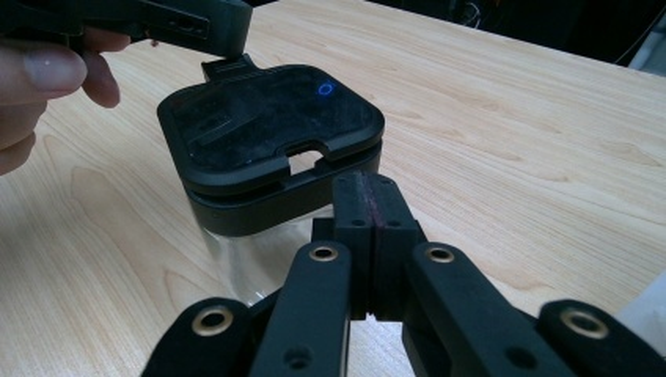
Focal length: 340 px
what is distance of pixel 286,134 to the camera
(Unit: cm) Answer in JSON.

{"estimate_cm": 12.3}

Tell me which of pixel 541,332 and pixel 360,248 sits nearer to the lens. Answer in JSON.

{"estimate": "pixel 541,332"}

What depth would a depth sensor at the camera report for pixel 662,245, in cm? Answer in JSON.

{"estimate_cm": 19.3}

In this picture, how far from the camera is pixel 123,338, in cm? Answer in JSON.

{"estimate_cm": 15.5}

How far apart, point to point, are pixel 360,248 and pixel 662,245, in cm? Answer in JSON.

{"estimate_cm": 21.6}

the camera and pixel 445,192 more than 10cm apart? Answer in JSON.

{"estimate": true}

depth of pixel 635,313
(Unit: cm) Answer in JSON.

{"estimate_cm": 13.4}

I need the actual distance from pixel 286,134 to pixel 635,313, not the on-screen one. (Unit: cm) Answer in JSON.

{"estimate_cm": 15.3}

